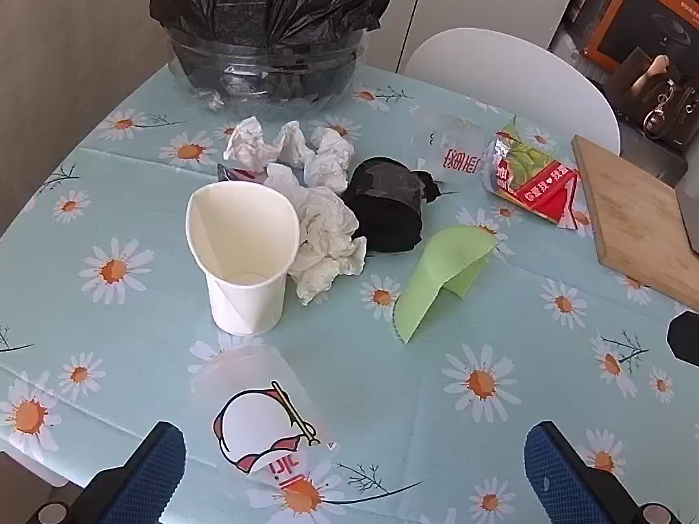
From the viewpoint of someone standing in front of the camera but facing away from the lens, on which side, left or right, does the red-green wrapper sit relative to the black plastic wad?
right

Once the image is turned upside down by a half-turn rotation, is the black plastic wad on the right or left of the white paper cup?
left

If I tell a helper to swap the red-green wrapper with the white paper cup, in which direction would they carry the white paper cup across the image, left or right?
right

Compared with the spot now at the image centre, does the wooden cutting board @ (656, 226) slip out of the picture earlier or later when the camera turns right?
later

